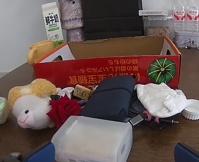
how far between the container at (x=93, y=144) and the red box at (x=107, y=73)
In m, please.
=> 0.212 metres
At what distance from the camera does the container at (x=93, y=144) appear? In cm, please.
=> 19.0 centimetres
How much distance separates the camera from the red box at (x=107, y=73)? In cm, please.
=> 38.3 centimetres
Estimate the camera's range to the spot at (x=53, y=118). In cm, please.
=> 26.9 centimetres
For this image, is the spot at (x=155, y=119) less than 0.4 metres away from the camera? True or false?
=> True
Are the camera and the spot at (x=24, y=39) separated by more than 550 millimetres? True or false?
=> True
